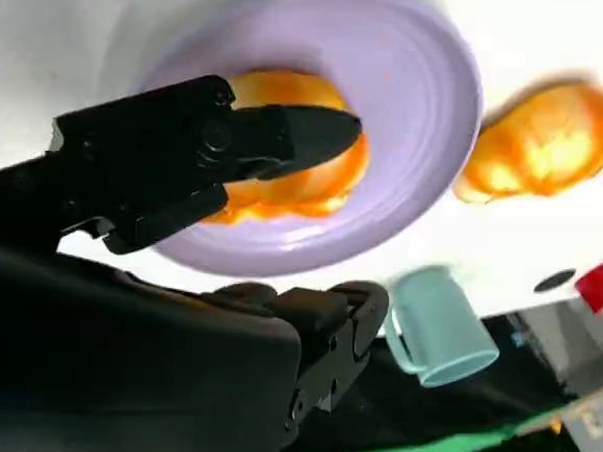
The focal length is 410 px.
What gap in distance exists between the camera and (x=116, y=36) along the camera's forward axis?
0.163m

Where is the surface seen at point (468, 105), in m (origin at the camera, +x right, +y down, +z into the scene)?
(0.086, -0.062, 0.209)

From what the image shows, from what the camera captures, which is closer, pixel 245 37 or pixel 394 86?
pixel 245 37

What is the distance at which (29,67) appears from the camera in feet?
0.537

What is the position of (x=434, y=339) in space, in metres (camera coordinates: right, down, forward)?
(0.119, 0.102, 0.359)

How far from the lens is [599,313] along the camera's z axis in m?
0.540

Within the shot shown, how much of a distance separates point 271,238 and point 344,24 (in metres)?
0.149

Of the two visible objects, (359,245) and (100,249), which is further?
(359,245)

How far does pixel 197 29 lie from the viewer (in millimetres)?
147

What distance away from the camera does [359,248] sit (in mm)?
293

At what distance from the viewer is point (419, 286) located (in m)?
0.393

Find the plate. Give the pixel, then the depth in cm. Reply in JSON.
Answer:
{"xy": [413, 108], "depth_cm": 22.2}

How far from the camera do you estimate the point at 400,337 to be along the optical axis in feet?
1.398

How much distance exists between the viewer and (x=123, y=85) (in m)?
0.179

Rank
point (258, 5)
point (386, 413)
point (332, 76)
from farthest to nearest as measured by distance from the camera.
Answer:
point (386, 413), point (332, 76), point (258, 5)

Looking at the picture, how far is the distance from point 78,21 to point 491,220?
33.1cm

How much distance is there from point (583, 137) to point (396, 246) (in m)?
0.159

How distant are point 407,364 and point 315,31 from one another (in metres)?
0.289

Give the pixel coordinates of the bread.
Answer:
(287, 181)
